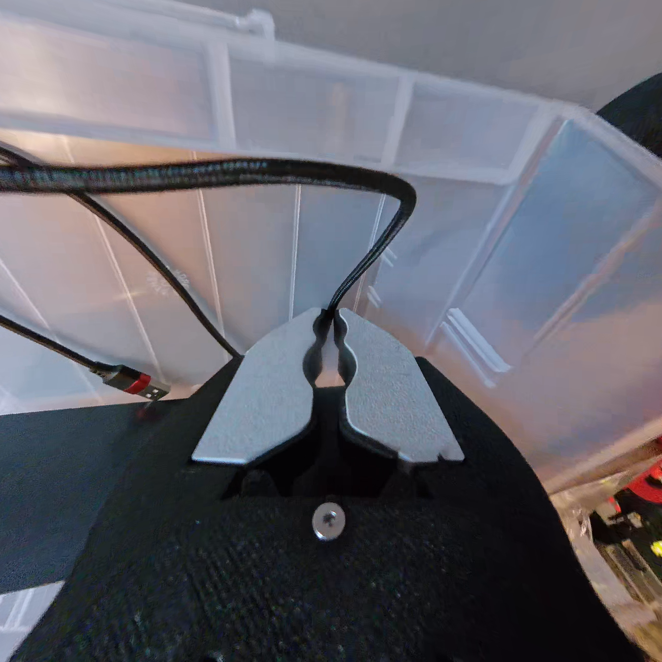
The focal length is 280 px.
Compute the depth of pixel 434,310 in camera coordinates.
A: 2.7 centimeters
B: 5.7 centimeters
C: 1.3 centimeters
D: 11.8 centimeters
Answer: D
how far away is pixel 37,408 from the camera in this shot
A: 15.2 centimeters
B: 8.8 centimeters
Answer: A
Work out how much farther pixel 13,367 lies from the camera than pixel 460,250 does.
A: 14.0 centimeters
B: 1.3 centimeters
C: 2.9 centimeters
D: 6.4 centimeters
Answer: C
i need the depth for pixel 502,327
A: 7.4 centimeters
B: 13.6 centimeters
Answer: A
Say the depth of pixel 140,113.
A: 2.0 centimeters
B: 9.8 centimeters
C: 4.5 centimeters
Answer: C
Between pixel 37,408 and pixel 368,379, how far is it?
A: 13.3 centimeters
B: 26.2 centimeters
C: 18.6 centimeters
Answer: C
